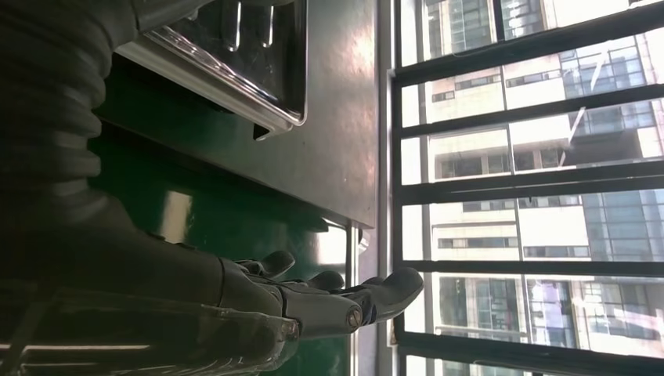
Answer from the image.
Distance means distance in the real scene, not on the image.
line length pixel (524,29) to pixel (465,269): 1.65 m.
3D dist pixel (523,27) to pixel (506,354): 2.06 m.
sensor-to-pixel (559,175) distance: 1.97 m.
